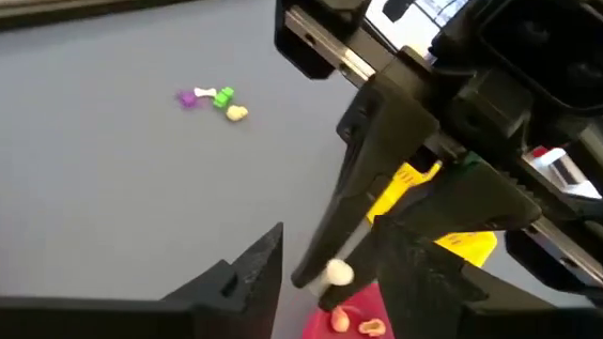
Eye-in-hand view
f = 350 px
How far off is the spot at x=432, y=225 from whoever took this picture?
0.130 m
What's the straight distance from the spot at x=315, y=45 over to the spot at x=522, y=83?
0.081 m
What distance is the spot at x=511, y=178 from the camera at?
0.136 m
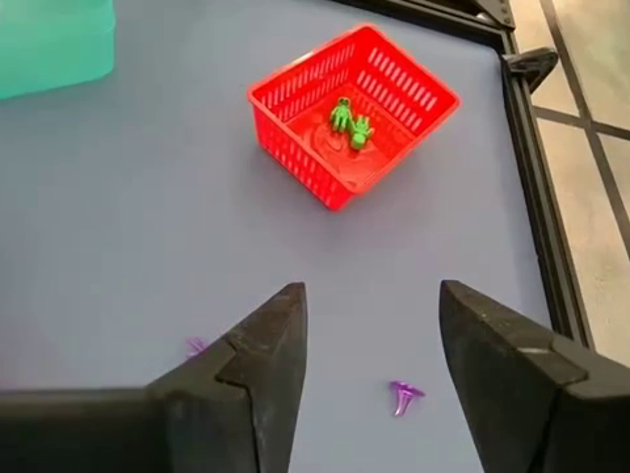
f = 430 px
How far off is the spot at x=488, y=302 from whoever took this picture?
0.088 m
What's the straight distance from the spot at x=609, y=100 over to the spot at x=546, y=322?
2.314 m
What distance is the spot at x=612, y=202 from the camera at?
1.733 m
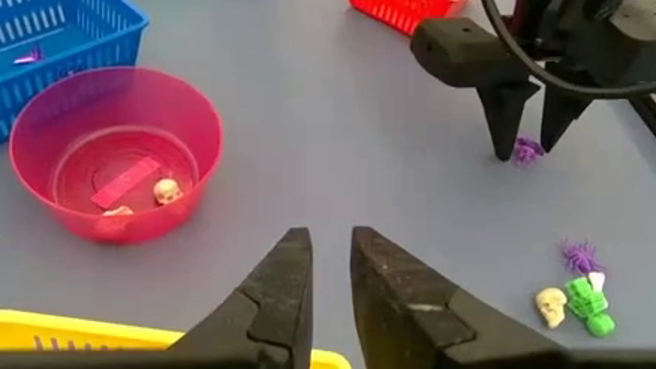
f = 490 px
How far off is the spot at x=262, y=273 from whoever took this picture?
0.080 m
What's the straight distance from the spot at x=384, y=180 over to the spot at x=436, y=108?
0.102 m
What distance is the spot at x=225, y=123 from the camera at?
0.353 m
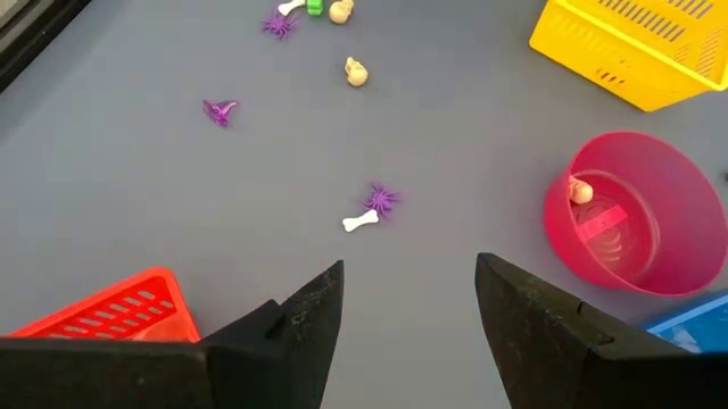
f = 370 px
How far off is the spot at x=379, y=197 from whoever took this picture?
0.270 m
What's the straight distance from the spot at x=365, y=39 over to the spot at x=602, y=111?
0.219 m
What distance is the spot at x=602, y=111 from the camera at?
0.325 m
